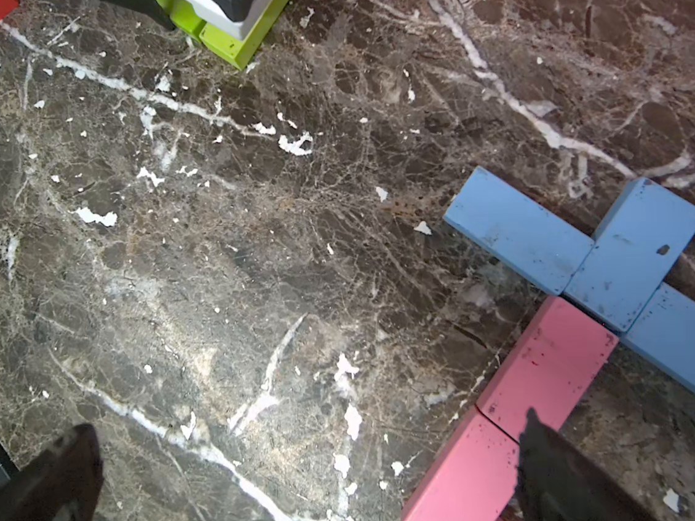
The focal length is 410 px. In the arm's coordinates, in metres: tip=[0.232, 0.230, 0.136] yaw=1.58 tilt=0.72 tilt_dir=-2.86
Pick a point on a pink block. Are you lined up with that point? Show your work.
Pink block: at (563, 349)
Where the gripper would land if it went straight down: (361, 368)
Offset right in the image ≈ 0.091 m
Offset up in the image ≈ 0.013 m
Image right, in the arm's axes = (cos(yaw), sin(yaw)) = (cos(1.58), sin(1.58)) = (-0.009, 1.000)
Image up, in the arm's axes = (-sin(yaw), cos(yaw)) = (-1.000, -0.009)
Move = offset right × image right + offset up × image up = 0.091 × (-0.009, 1.000) + 0.013 × (-1.000, -0.009) = (-0.014, 0.091) m
New position = tip + move = (0.232, 0.230) + (-0.014, 0.091) = (0.218, 0.321) m
Length of the move = √((-0.014)² + 0.091²) = 0.092 m
Lined up (within 0.02 m)? 0.092 ≥ 0.02, so no
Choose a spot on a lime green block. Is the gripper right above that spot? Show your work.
Lime green block: at (239, 57)
Where the gripper would land if it went straight down: (361, 368)
Offset right in the image ≈ -0.067 m
Offset up in the image ≈ 0.164 m
Image right, in the arm's axes = (cos(yaw), sin(yaw)) = (cos(1.58), sin(1.58)) = (-0.009, 1.000)
Image up, in the arm's axes = (-sin(yaw), cos(yaw)) = (-1.000, -0.009)
Move = offset right × image right + offset up × image up = -0.067 × (-0.009, 1.000) + 0.164 × (-1.000, -0.009) = (-0.163, -0.068) m
New position = tip + move = (0.232, 0.230) + (-0.163, -0.068) = (0.069, 0.162) m
Length of the move = √((-0.163)² + (-0.068)²) = 0.177 m
Lined up (within 0.02 m)? 0.177 ≥ 0.02, so no
